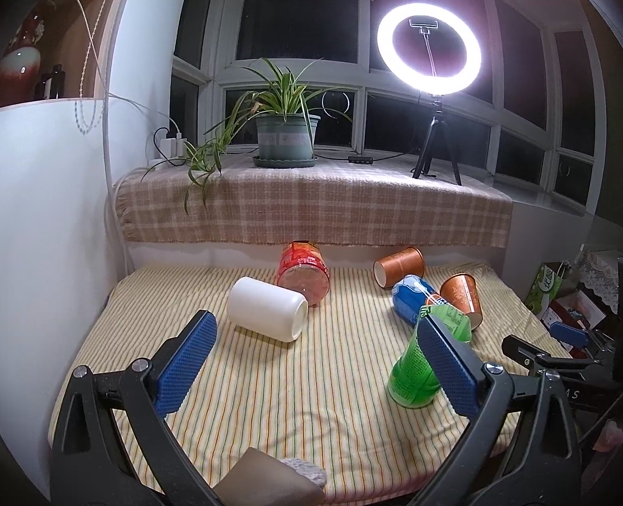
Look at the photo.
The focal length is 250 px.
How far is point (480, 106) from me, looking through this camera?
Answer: Around 39.5 inches.
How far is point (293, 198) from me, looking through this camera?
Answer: Around 17.2 inches.
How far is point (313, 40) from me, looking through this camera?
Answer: Around 33.8 inches.
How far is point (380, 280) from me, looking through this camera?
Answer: Around 17.9 inches.
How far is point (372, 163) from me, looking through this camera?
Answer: Around 25.1 inches.
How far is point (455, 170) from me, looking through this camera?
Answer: Around 19.2 inches.
